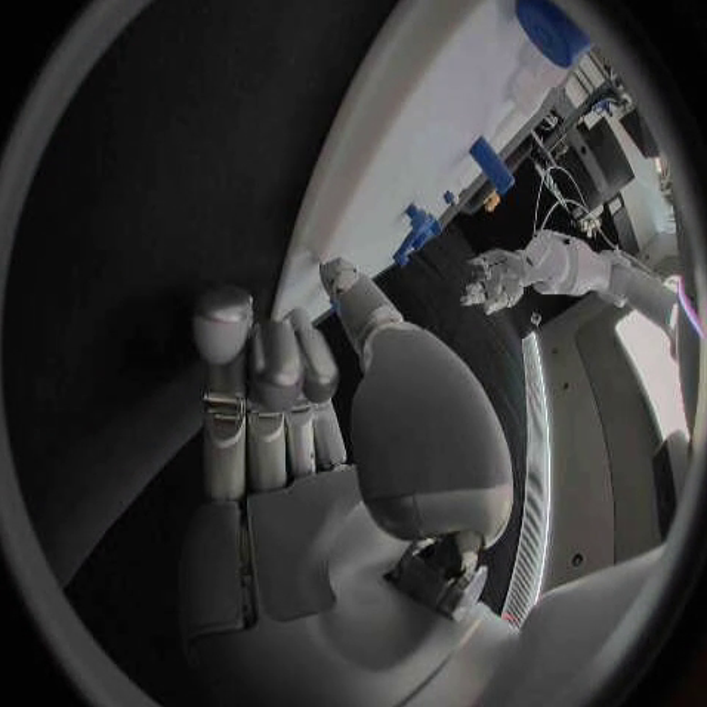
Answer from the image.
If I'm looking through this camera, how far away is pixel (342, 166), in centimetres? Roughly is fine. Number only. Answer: 6
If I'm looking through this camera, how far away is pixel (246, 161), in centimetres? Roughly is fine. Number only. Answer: 5
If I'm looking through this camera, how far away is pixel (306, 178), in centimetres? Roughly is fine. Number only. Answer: 7
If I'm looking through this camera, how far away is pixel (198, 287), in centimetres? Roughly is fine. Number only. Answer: 7
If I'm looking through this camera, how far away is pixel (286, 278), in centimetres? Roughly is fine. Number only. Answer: 11
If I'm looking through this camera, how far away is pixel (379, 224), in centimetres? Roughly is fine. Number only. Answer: 12
